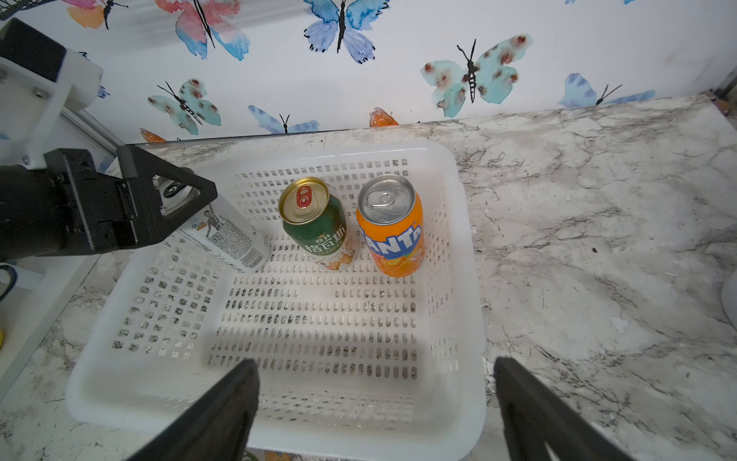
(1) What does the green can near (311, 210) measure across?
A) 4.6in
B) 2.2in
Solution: B
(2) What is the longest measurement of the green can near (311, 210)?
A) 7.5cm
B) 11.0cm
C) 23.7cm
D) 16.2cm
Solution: B
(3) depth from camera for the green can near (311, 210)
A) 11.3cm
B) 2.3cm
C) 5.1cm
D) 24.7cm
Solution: D
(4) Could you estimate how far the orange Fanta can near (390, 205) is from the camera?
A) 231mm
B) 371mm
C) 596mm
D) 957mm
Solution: A
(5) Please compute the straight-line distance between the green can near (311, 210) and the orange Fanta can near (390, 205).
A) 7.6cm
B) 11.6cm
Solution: A
